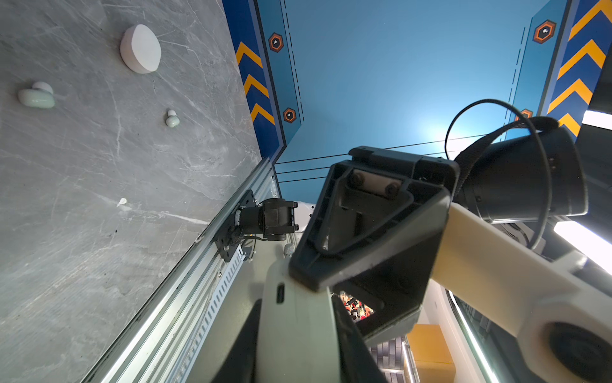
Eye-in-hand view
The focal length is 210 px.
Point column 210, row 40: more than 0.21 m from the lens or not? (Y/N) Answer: Y
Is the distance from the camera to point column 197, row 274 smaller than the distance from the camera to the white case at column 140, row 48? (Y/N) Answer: N
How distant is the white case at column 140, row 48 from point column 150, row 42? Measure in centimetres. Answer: About 2.1 cm.
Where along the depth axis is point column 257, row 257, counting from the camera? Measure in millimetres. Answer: Estimated at 629 mm.
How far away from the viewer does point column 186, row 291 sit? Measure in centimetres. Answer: Around 35.7 cm.
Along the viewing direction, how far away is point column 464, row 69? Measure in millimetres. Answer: Its depth is about 587 mm.
